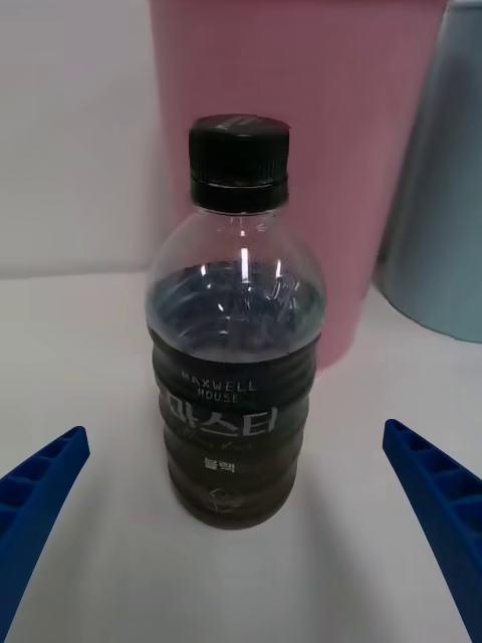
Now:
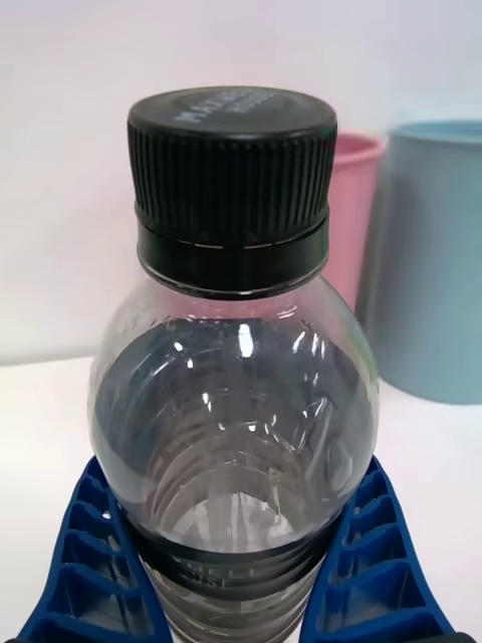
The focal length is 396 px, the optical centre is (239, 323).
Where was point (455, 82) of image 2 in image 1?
out of view
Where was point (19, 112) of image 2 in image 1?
out of view
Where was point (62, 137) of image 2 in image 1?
out of view
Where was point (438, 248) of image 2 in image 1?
out of view
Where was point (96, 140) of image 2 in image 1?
out of view
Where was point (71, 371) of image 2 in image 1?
[64, 283]
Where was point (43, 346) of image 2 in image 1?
[33, 254]
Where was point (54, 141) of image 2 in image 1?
out of view
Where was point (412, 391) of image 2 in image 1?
[443, 321]
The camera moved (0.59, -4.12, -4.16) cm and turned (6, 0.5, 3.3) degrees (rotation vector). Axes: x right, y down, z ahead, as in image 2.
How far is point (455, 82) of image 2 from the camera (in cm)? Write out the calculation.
Same point in image 1: out of view, so can't triangulate
Depth by eye ≈ 36.6 cm
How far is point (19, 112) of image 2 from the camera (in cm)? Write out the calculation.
Same point in image 1: out of view, so can't triangulate
Depth by eye ≈ 32.9 cm
